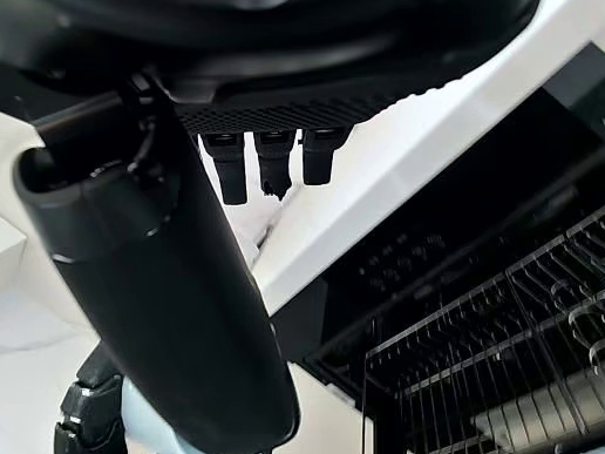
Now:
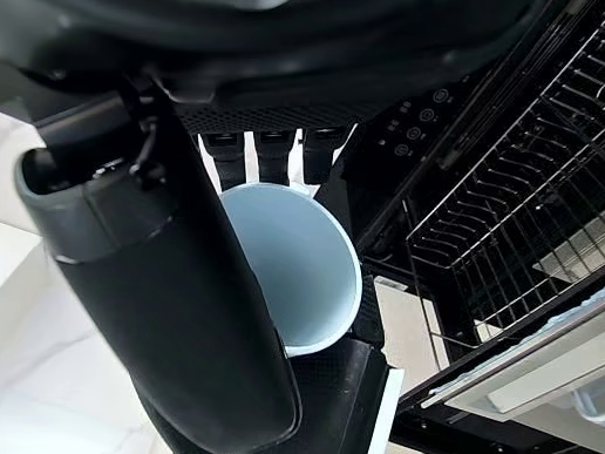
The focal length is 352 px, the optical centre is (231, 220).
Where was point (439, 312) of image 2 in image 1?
[376, 436]
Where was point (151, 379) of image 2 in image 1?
on the gripper
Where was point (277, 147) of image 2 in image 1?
on the gripper
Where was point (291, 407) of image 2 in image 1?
on the gripper
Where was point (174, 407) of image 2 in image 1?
on the gripper
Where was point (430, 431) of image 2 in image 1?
out of view
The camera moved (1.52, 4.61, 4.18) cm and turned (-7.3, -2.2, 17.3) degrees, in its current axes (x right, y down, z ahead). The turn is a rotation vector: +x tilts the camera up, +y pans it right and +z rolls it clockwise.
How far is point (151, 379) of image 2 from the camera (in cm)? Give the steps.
In image 1: it moves with the camera, so can't triangulate
Depth: about 9.0 cm
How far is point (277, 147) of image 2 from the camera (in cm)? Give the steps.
In image 1: it moves with the camera, so can't triangulate
Depth: about 14.1 cm
